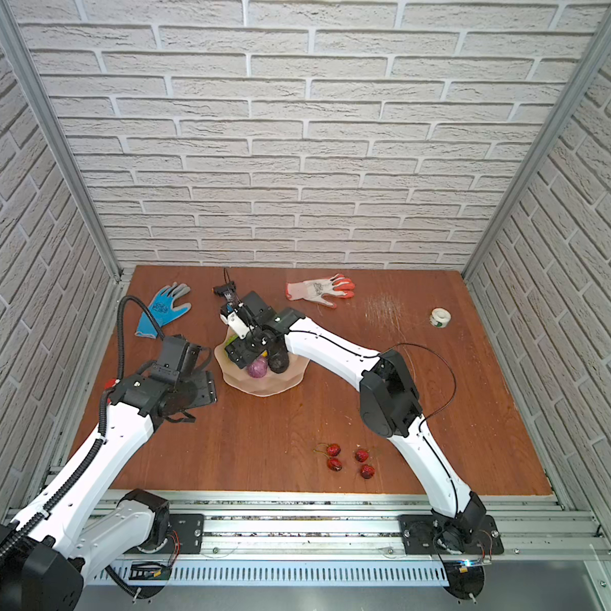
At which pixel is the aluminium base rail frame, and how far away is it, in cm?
(282, 539), 75.5 cm
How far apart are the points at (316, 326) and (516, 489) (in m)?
0.601
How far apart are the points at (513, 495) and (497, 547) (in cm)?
12.6
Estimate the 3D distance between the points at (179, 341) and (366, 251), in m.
0.809
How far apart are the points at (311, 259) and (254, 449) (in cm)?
65.2
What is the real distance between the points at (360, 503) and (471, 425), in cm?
34.7
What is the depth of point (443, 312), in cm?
111.8
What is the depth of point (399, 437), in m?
0.621
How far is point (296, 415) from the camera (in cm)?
93.2
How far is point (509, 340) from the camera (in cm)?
107.9
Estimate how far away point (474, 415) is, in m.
0.937
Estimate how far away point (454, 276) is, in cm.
126.3
